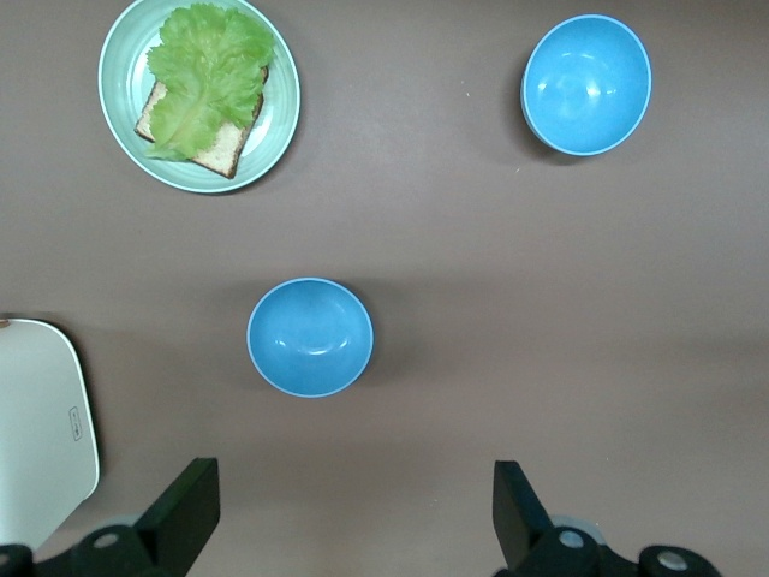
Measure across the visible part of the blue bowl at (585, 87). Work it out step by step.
True size ≈ 13.1 cm
Opposite edges: (528, 61), (645, 108)
Size in pixels = sqrt((645 - 528)^2 + (108 - 61)^2) = 126 px
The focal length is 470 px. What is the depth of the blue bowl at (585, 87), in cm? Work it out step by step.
Distance = focal length * true size / size in pixels = 470 * 13.1 / 126 = 48.9 cm
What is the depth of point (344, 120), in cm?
50.8
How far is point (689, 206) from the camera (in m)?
0.55
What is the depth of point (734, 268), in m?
0.57
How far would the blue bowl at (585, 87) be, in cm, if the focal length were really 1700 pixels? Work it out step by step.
Distance = focal length * true size / size in pixels = 1700 * 13.1 / 126 = 176.7 cm
